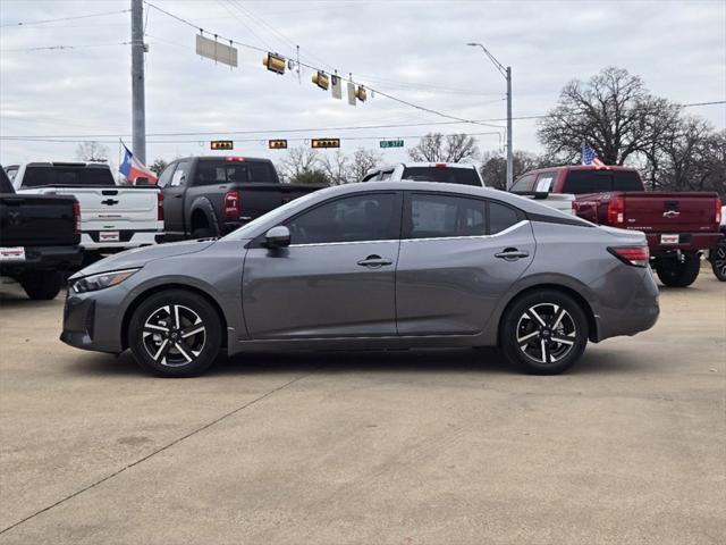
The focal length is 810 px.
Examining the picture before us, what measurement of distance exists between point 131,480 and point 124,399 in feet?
5.77

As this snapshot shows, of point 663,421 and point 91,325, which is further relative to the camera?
point 91,325

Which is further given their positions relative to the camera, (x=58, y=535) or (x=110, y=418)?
(x=110, y=418)

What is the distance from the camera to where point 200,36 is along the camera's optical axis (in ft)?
81.0

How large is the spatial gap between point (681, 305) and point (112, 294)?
843cm

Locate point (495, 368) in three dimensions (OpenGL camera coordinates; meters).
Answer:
(1.13, -0.82, -6.90)

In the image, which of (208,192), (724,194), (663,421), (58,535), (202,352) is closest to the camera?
(58,535)

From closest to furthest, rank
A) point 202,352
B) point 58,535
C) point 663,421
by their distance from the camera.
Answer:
point 58,535 < point 663,421 < point 202,352

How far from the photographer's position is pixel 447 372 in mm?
6719

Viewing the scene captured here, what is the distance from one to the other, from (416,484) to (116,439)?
1889 millimetres

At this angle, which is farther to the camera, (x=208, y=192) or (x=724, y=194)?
(x=724, y=194)

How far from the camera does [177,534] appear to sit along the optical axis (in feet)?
11.5

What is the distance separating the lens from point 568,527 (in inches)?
140

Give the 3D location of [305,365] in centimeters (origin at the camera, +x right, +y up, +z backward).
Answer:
(-50, -80, -704)

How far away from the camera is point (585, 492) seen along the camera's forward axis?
3.98 metres

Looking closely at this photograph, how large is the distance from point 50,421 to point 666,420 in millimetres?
3990

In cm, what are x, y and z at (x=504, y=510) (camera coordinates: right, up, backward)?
(65, -110, -374)

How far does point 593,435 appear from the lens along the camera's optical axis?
4.92 metres

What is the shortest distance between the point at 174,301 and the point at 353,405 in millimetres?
1765

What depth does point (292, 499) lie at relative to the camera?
12.8ft

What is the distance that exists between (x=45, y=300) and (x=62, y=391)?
6.74 meters

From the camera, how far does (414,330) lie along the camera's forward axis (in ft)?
21.4

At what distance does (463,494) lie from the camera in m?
3.95
